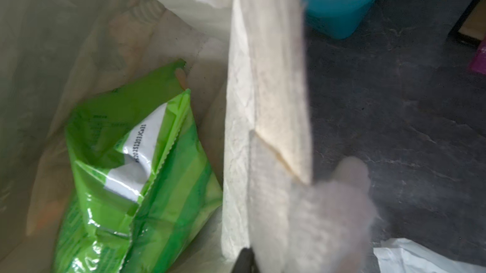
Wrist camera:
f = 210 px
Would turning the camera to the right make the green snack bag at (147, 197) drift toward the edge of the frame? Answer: yes
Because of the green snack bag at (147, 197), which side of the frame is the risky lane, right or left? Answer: left
